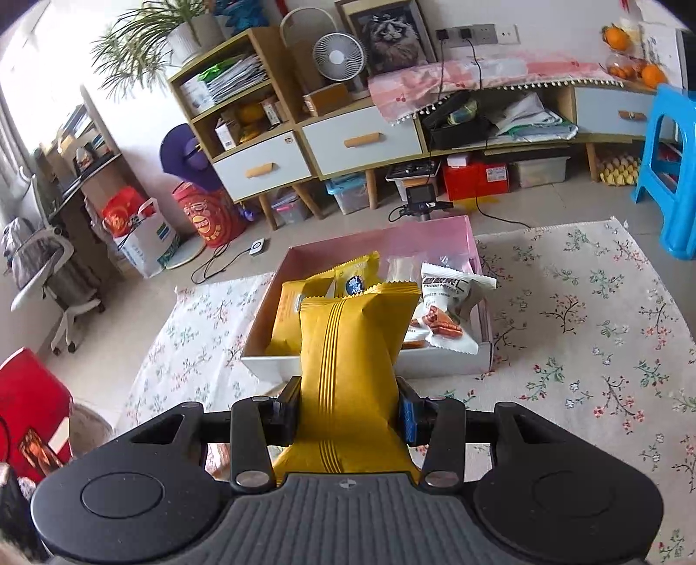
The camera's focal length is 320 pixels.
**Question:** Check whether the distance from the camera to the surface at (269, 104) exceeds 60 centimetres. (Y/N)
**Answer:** Y

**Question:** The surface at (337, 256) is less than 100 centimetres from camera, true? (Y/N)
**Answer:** Y

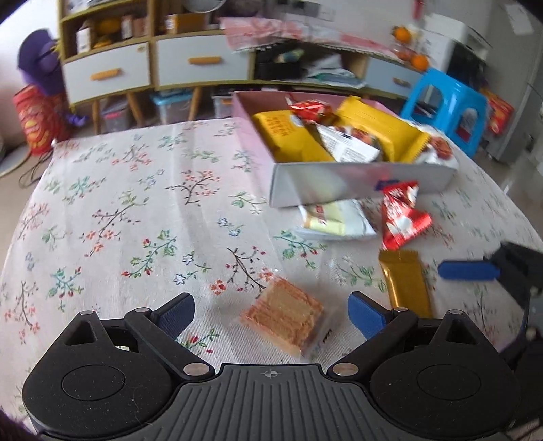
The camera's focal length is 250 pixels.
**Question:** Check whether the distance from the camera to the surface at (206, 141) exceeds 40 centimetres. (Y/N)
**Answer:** N

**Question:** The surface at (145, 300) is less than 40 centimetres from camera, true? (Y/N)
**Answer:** Y

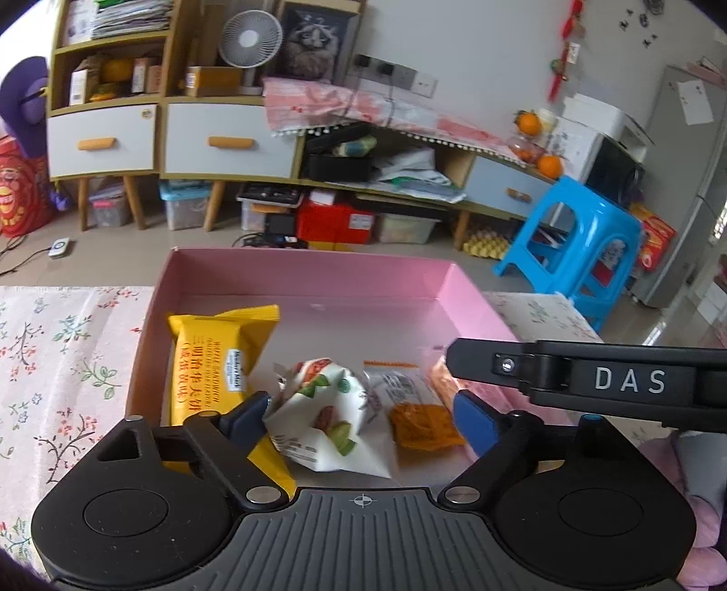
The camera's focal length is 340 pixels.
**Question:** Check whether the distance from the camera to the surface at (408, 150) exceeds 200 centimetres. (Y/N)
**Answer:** N

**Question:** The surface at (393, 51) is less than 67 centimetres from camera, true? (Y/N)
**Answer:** N

